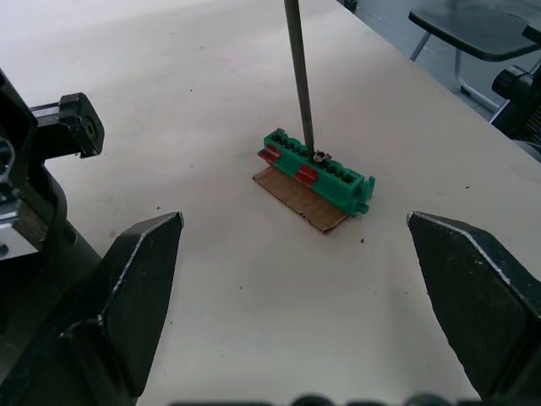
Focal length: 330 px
> Ranking the small green block at pixel x=316, y=164 and point x=431, y=366 by distance from the camera, which comes out farther?
The small green block at pixel x=316, y=164 is further.
> Ranking point x=330, y=308 and point x=74, y=102 by distance from the camera, which comes out farther?
Point x=330, y=308 is further.
> Ranking point x=160, y=176 and point x=41, y=237 by distance from the camera, which comes out farther?
Point x=160, y=176 is further.
> Any idea how far the small green block at pixel x=316, y=164 is from point x=41, y=237? (in centimetres)
It's about 9.2 cm.
> What's the depth of point x=363, y=390 in this frame? (in centimetres)
Somewhere near 8.9 cm.
